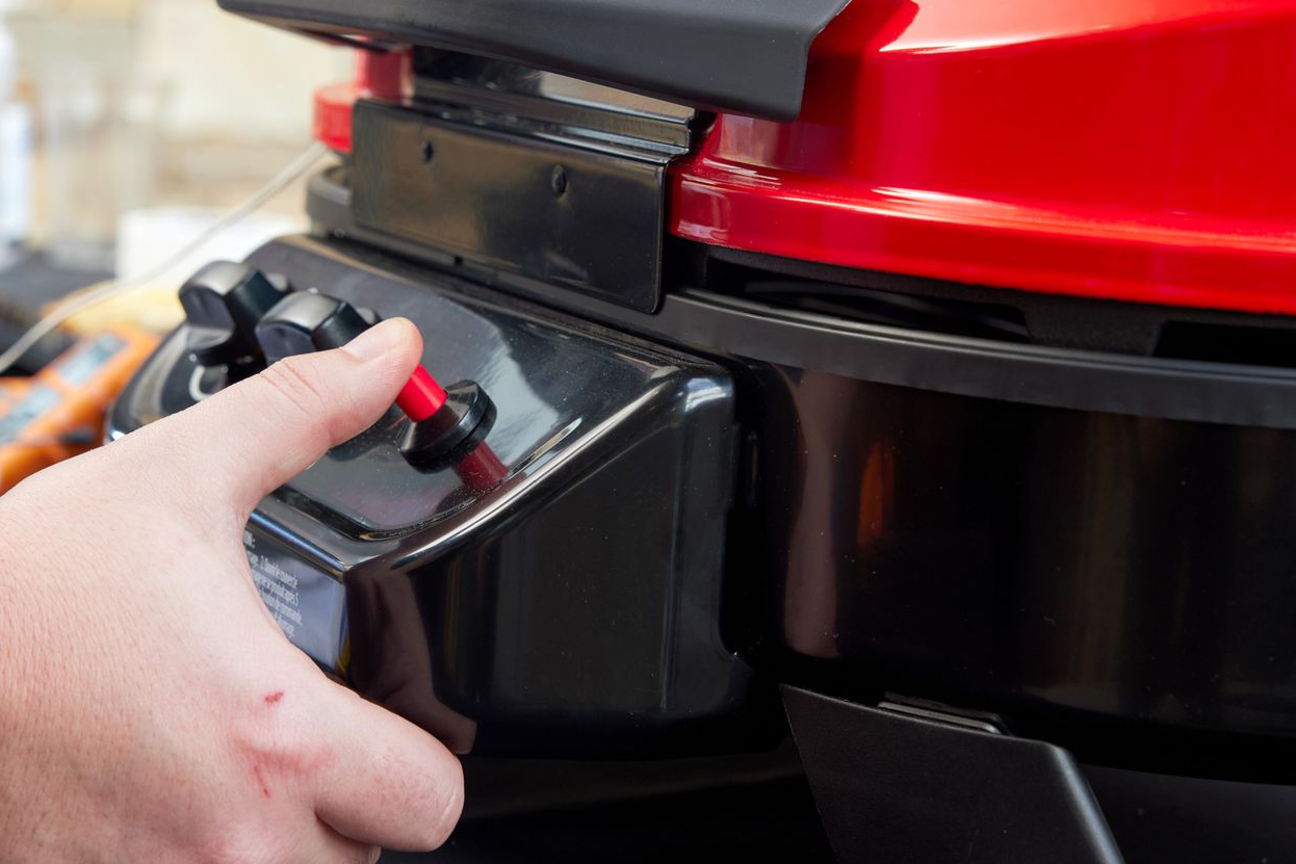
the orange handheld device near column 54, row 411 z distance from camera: 892 millimetres
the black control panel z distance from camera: 559 millimetres
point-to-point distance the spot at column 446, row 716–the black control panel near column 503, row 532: 50 millimetres
